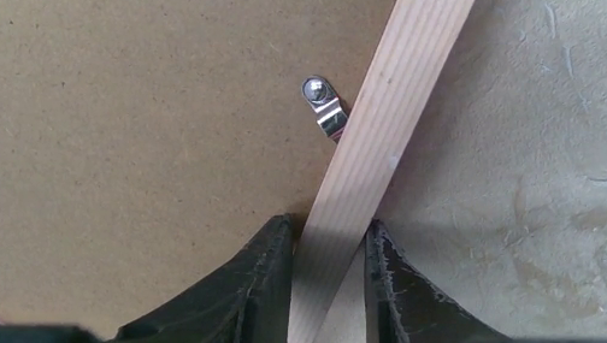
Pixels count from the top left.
> Which is closer: pixel (x=95, y=324), pixel (x=194, y=111)?
pixel (x=194, y=111)
> Could you estimate how far pixel (x=472, y=132) is from the camera in inches?
5.2 inches
> Range to pixel (x=275, y=195) in inches?
5.8 inches
> Pixel (x=511, y=114) is how far from the camera in inches?
4.9 inches
> Who is nearer to the camera, pixel (x=549, y=43) or pixel (x=17, y=1)?
pixel (x=549, y=43)
